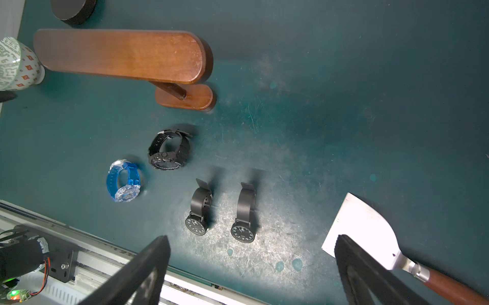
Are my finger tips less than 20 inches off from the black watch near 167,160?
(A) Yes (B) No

A

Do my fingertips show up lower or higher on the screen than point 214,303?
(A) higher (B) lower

A

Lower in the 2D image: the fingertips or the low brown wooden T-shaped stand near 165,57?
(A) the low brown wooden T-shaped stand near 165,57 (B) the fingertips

B

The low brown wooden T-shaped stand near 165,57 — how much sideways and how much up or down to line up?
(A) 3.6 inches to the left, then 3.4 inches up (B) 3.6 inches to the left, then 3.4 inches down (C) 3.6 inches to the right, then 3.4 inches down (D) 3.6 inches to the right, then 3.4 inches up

A

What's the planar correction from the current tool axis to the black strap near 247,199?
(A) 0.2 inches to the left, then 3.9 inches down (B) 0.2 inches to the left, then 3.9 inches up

A

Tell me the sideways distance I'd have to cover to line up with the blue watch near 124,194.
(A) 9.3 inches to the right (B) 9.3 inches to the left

B

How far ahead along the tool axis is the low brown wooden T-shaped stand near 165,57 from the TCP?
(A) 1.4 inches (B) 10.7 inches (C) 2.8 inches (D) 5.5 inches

D

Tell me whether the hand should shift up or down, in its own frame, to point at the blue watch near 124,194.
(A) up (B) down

B

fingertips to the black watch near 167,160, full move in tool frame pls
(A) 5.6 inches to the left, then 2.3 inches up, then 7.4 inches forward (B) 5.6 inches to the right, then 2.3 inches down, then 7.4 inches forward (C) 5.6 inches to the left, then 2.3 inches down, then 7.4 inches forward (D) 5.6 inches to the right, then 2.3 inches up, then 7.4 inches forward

C

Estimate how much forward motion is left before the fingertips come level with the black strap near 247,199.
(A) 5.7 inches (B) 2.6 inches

A

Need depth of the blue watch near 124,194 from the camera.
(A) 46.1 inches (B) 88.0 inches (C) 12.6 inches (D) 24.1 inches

C

